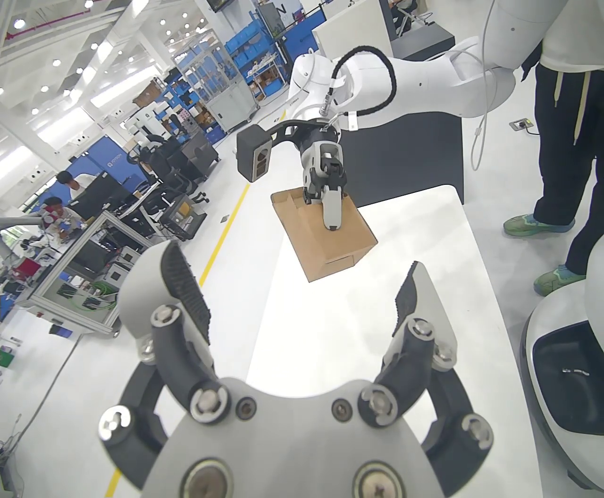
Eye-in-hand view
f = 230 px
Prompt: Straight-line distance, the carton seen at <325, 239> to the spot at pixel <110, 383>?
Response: about 2.78m

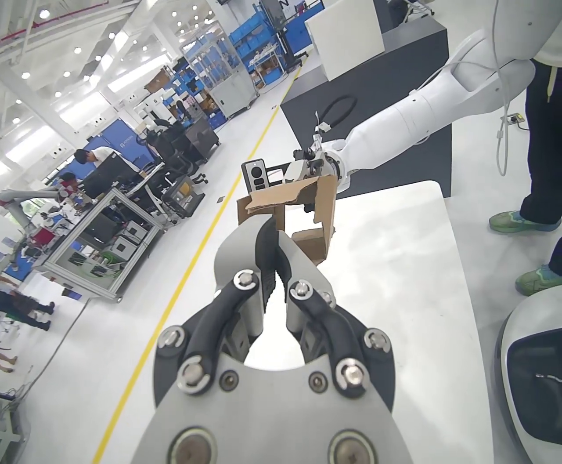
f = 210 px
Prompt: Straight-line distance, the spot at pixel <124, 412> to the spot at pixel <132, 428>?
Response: about 0.19m

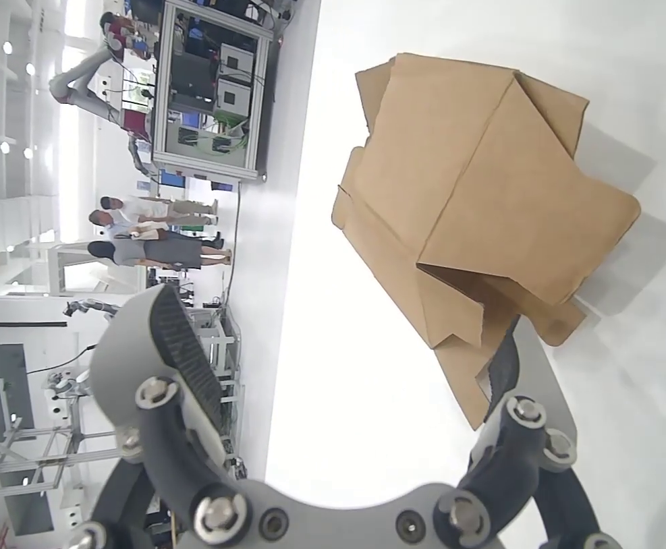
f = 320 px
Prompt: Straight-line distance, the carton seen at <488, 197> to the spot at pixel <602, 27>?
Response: about 0.09m

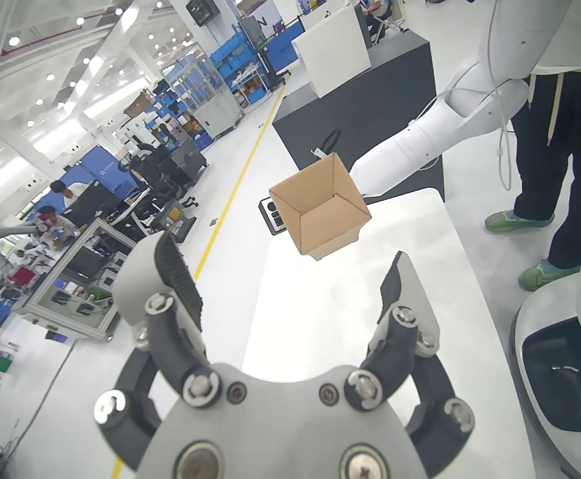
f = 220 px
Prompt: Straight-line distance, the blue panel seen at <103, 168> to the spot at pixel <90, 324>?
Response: about 6.24m

